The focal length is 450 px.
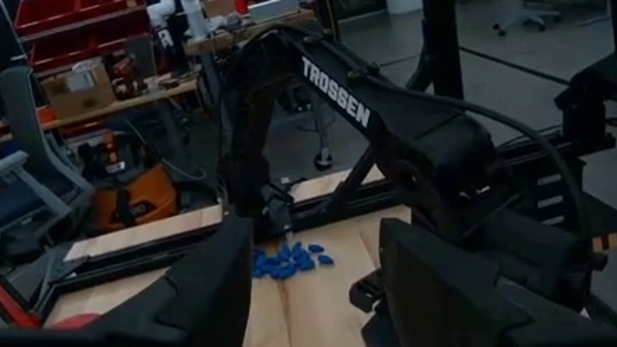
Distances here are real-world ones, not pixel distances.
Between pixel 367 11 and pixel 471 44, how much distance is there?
1480 millimetres

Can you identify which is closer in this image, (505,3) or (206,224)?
(206,224)

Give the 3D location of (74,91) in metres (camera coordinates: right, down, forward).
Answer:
(-1.398, -0.486, 2.574)

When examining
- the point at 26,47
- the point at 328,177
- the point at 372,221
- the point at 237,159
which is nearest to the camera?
the point at 237,159

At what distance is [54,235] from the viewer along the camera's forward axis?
2227 mm

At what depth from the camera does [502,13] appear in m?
5.30

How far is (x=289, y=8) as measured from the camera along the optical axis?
274.2 centimetres

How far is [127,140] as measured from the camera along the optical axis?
2.73 metres

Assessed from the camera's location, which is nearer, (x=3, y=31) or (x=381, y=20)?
(x=3, y=31)

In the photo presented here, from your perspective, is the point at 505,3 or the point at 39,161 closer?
the point at 39,161

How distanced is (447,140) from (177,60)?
2.70 m

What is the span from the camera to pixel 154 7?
8.007ft

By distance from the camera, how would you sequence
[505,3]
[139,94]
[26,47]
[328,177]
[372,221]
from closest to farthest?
[372,221]
[328,177]
[139,94]
[26,47]
[505,3]

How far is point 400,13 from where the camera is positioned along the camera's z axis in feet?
18.79

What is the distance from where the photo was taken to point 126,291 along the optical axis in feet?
2.41

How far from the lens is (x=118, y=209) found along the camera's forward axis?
244.1cm

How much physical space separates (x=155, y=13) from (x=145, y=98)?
0.52m

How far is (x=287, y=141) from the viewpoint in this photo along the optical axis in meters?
3.31

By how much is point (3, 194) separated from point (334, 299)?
7.186 ft

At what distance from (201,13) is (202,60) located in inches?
10.45

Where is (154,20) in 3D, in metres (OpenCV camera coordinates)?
(-0.880, -0.874, 2.479)

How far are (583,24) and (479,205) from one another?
5.28 meters

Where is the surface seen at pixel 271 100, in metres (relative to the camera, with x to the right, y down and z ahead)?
(-0.047, -0.093, 0.565)
